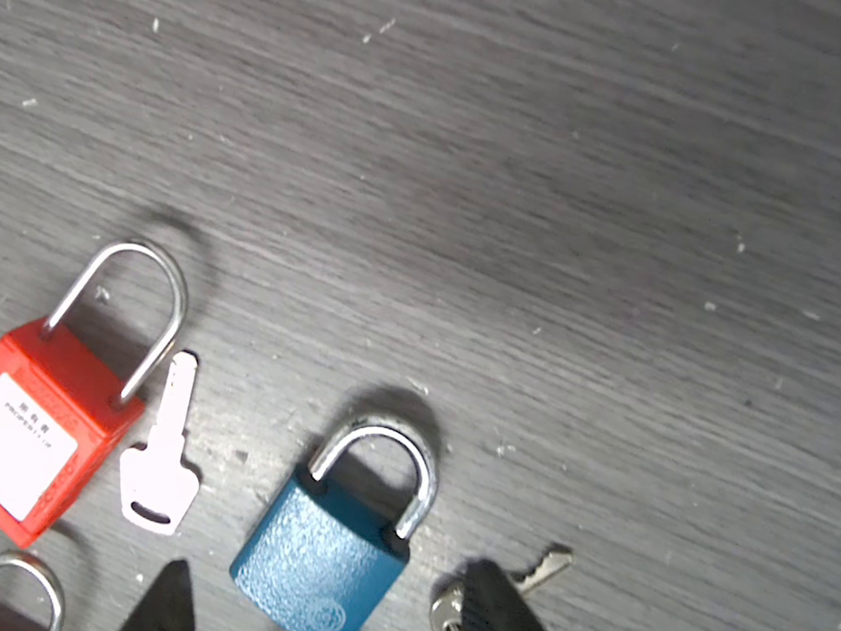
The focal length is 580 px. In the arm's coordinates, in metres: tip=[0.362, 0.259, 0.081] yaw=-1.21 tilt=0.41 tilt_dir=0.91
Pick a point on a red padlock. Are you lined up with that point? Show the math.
Red padlock: pixel (29, 441)
Spot straight below the gripper: (380, 434)
Offset right in the picture ≈ -0.091 m
Offset up in the picture ≈ -0.004 m
Picture right, in the arm's axes = (cos(yaw), sin(yaw)) = (cos(-1.21), sin(-1.21)) = (0.353, -0.936)
Picture up, in the arm's axes = (-sin(yaw), cos(yaw)) = (0.936, 0.353)
Move = offset right × picture right + offset up × picture up = -0.091 × (0.353, -0.936) + (-0.004) × (0.936, 0.353) = (-0.036, 0.084) m
Goal = tip + move = (0.362, 0.259) + (-0.036, 0.084) = (0.326, 0.343) m
Length of the move = √((-0.036)² + 0.084²) = 0.091 m
Lined up (within 0.02 m)? 0.091 ≥ 0.02, so no
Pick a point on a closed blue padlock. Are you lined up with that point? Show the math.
Closed blue padlock: pixel (304, 587)
Spot straight below the gripper: (380, 434)
Offset right in the picture ≈ -0.019 m
Offset up in the picture ≈ -0.039 m
Picture right, in the arm's axes = (cos(yaw), sin(yaw)) = (cos(-1.21), sin(-1.21)) = (0.353, -0.936)
Picture up, in the arm's axes = (-sin(yaw), cos(yaw)) = (0.936, 0.353)
Move = offset right × picture right + offset up × picture up = -0.019 × (0.353, -0.936) + (-0.039) × (0.936, 0.353) = (-0.043, 0.004) m
Goal = tip + move = (0.362, 0.259) + (-0.043, 0.004) = (0.319, 0.263) m
Length of the move = √((-0.043)² + 0.004²) = 0.043 m
Lined up (within 0.02 m)? 0.043 ≥ 0.02, so no
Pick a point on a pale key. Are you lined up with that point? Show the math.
Pale key: pixel (159, 459)
Spot straight below the gripper: (380, 434)
Offset right in the picture ≈ -0.065 m
Offset up in the picture ≈ -0.015 m
Picture right, in the arm's axes = (cos(yaw), sin(yaw)) = (cos(-1.21), sin(-1.21)) = (0.353, -0.936)
Picture up, in the arm's axes = (-sin(yaw), cos(yaw)) = (0.936, 0.353)
Move = offset right × picture right + offset up × picture up = -0.065 × (0.353, -0.936) + (-0.015) × (0.936, 0.353) = (-0.037, 0.056) m
Goal = tip + move = (0.362, 0.259) + (-0.037, 0.056) = (0.325, 0.315) m
Length of the move = √((-0.037)² + 0.056²) = 0.067 m
Lined up (within 0.02 m)? 0.067 ≥ 0.02, so no
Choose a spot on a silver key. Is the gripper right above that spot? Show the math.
Silver key: pixel (551, 564)
Spot straight below the gripper: (380, 434)
Offset right in the picture ≈ 0.045 m
Offset up in the picture ≈ -0.034 m
Picture right, in the arm's axes = (cos(yaw), sin(yaw)) = (cos(-1.21), sin(-1.21)) = (0.353, -0.936)
Picture up, in the arm's axes = (-sin(yaw), cos(yaw)) = (0.936, 0.353)
Move = offset right × picture right + offset up × picture up = 0.045 × (0.353, -0.936) + (-0.034) × (0.936, 0.353) = (-0.016, -0.054) m
Goal = tip + move = (0.362, 0.259) + (-0.016, -0.054) = (0.346, 0.205) m
Length of the move = √((-0.016)² + (-0.054)²) = 0.056 m
Lined up (within 0.02 m)? 0.056 ≥ 0.02, so no
